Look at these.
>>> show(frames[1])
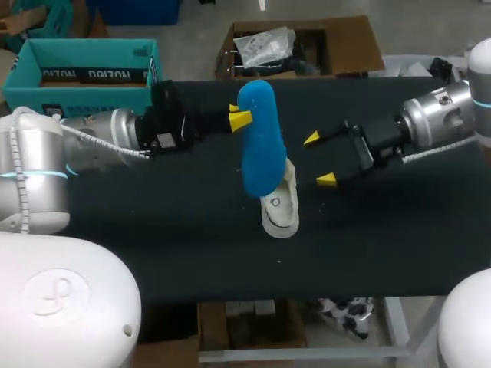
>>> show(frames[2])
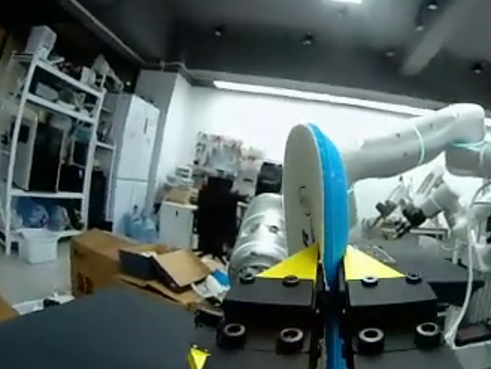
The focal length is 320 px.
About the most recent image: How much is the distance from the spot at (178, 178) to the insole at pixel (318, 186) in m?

approx 4.99 m

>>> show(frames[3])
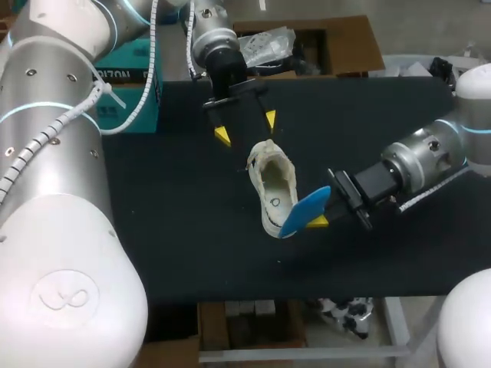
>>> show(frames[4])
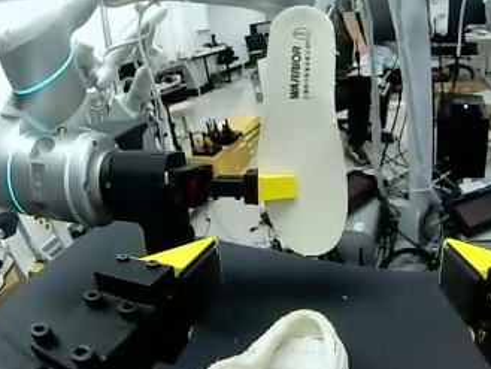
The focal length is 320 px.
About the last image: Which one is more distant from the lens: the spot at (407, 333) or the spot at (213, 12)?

The spot at (213, 12) is deeper.

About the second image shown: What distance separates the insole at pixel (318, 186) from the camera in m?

About 0.11 m.

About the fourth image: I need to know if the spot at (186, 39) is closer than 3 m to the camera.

no

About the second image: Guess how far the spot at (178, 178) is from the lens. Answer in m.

About 4.98 m.

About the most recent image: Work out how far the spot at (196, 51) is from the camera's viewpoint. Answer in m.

5.99 m or so.

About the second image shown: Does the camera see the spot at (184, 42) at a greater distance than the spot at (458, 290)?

yes

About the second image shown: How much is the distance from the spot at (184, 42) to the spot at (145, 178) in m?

That's roughly 2.27 m.

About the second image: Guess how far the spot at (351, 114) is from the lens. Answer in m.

That's 4.62 m.

